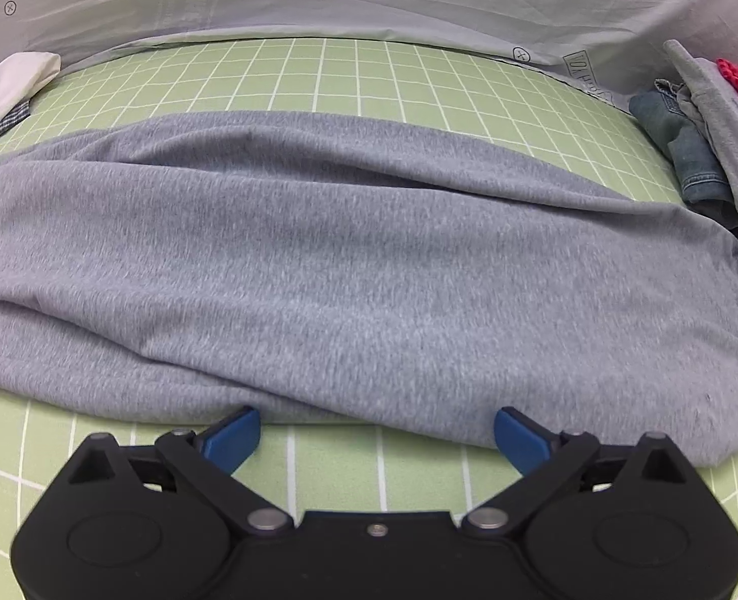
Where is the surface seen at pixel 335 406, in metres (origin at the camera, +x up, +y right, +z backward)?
(-0.038, -0.012, -0.132)

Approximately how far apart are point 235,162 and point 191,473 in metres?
0.169

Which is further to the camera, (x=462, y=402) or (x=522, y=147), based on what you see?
(x=522, y=147)

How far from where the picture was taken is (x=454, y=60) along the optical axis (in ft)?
1.330

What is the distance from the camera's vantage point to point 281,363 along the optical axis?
0.137 meters

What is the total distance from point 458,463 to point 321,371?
7.7 centimetres

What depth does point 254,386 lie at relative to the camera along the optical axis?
0.443 ft

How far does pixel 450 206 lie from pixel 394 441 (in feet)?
0.375

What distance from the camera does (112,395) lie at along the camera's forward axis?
4.99 inches

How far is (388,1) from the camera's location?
0.387 m

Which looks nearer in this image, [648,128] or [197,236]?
[197,236]

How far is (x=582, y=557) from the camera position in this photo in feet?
0.128

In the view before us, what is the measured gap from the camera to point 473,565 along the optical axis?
0.042m

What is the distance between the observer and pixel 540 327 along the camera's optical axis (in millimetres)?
164

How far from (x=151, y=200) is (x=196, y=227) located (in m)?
0.031

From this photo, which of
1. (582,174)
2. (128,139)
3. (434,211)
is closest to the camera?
(434,211)

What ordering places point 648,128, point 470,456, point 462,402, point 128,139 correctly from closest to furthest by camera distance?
point 462,402 < point 470,456 < point 128,139 < point 648,128

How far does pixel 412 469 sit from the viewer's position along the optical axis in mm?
152

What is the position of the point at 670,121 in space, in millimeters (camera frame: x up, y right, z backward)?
(240, 386, -329)

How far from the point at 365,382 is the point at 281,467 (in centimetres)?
5.6

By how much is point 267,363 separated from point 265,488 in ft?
0.183

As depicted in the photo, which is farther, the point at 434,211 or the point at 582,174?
the point at 582,174

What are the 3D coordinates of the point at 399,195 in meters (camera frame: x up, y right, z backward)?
(0.051, 0.014, -0.177)
